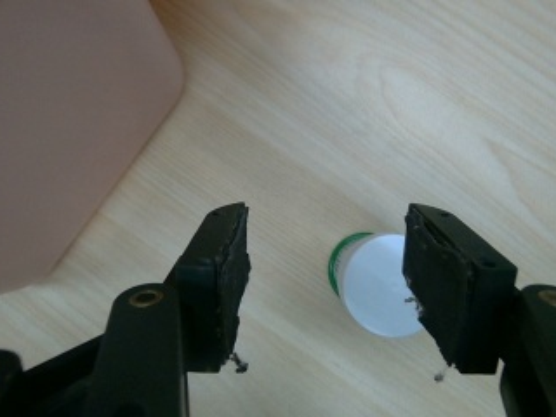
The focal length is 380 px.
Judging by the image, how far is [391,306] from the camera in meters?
0.142

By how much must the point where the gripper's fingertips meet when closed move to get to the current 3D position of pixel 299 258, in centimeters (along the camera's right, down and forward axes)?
(-0.2, 2.0, 8.8)

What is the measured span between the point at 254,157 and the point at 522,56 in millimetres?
159

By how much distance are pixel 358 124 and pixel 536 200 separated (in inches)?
4.14

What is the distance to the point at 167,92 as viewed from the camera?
0.186m

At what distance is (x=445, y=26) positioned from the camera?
205 mm

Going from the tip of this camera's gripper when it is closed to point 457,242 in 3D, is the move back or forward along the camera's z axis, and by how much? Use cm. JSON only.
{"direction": "back", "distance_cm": 3.5}

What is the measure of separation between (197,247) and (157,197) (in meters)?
0.135

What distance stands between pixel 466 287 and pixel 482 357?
16mm

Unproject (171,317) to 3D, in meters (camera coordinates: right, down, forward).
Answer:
(-0.018, 0.018, 0.064)

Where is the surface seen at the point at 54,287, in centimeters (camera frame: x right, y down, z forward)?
(-11.7, 4.1, 20.1)

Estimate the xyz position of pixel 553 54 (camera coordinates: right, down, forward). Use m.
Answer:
(0.154, -0.086, 0.203)

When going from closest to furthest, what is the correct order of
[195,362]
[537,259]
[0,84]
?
[195,362]
[0,84]
[537,259]

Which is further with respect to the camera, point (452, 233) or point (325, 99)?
point (325, 99)

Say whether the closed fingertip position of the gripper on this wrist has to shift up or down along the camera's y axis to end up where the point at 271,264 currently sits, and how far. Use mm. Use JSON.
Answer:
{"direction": "down", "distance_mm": 23}

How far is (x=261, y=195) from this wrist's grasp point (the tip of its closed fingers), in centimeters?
9.4

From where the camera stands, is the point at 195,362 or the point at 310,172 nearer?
the point at 195,362

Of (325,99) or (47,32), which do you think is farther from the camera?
(325,99)

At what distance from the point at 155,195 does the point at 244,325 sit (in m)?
0.083

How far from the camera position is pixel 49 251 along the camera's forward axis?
181 millimetres

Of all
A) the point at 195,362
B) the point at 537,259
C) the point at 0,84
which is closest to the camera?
the point at 195,362

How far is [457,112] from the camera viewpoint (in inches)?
7.97

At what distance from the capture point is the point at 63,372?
0.062m

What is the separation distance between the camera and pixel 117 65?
13.7 cm

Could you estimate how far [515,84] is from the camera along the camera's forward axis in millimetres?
203

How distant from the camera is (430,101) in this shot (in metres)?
0.203

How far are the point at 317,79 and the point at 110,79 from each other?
0.108 meters
